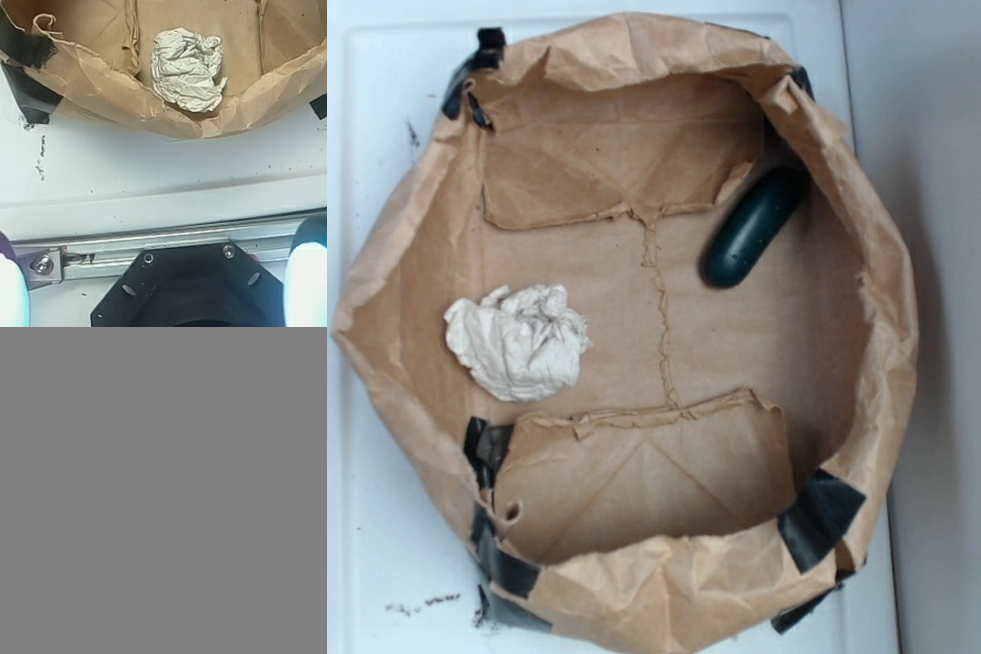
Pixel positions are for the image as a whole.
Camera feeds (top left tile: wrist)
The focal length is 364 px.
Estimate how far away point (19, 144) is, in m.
0.295
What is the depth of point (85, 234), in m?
0.287
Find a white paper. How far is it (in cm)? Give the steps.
Position in the image: (189, 70)
Opposite edges: (150, 65), (217, 74)
Size in pixels = √((217 − 150)² + (74 − 65)²) = 68 px
True size ≈ 5.0 cm
Distance = focal length × true size ÷ size in pixels = 364 × 5.0 ÷ 68 = 26.8 cm
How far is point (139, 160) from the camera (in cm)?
29.0
